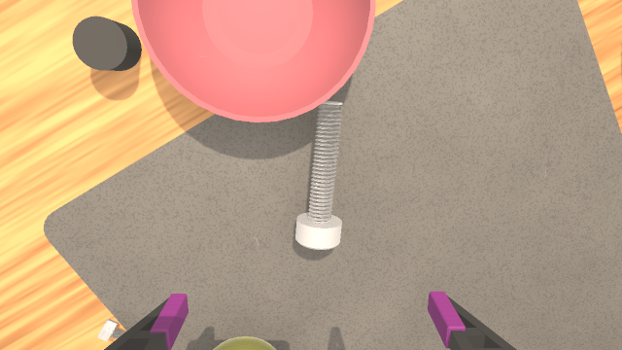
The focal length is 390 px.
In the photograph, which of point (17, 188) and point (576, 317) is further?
point (576, 317)

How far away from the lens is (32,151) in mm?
248

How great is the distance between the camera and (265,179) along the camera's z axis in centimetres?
26.9

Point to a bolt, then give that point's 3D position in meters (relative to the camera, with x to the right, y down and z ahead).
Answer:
[320,218], at (0.006, 0.028, 0.257)

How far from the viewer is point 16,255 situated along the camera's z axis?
263mm

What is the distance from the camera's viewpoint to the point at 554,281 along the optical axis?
1.040 ft

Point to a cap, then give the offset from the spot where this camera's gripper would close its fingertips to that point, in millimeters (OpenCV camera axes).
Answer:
[106,44], offset (-110, -113, 81)

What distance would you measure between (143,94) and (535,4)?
262 millimetres

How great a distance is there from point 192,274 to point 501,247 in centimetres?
23.3

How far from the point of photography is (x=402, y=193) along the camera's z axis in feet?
0.929

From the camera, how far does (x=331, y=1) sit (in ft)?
0.764

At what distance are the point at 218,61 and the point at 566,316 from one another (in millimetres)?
338

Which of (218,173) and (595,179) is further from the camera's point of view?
(595,179)

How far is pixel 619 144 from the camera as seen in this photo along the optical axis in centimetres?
29.3

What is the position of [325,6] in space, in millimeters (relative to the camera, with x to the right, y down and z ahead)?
(8, -101, 236)

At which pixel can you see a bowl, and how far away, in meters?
[256, 52], 0.244 meters

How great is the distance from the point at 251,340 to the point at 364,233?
0.108 metres

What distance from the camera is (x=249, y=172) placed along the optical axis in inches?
10.49

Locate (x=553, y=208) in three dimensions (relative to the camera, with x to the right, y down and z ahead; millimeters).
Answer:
(185, 26, 300)

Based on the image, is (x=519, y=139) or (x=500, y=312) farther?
(x=500, y=312)
